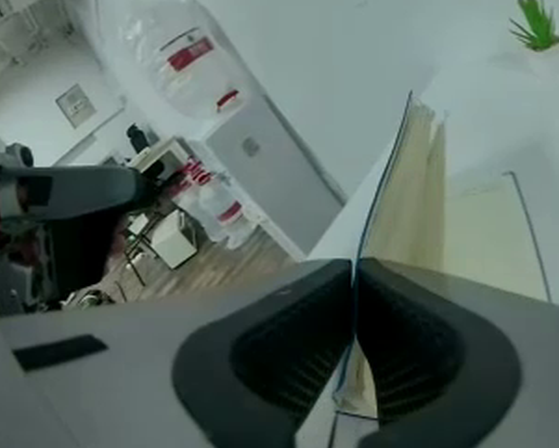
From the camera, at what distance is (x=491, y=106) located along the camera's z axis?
0.28 metres

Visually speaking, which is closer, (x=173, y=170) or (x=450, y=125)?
(x=450, y=125)

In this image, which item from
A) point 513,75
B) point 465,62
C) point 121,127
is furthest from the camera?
point 121,127

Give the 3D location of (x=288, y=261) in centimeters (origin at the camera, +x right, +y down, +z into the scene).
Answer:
(5.0, 21.2, 168.8)

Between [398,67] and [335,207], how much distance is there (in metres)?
0.81

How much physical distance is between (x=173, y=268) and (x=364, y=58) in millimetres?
2388

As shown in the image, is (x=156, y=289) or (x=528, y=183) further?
(x=156, y=289)

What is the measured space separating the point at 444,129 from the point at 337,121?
51.9cm

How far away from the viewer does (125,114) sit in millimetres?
4797

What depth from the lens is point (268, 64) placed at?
815 millimetres

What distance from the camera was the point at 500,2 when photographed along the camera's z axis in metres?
0.24

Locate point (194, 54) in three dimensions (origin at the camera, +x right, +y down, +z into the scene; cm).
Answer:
(-32.7, -55.0, 86.2)

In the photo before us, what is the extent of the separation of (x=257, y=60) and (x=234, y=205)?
130.1cm

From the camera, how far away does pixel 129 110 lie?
4.80 metres

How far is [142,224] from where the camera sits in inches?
105.61

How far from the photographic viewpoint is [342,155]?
3.081 feet

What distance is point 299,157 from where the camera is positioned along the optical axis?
111.0cm

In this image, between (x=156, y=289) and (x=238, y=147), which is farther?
(x=156, y=289)

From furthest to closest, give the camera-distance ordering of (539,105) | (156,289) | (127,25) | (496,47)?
1. (156,289)
2. (127,25)
3. (496,47)
4. (539,105)

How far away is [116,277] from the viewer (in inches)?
127.59

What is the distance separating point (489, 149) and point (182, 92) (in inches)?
38.52

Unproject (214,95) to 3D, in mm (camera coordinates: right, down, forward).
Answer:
(-253, -440, 955)

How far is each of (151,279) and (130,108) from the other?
11.892 ft
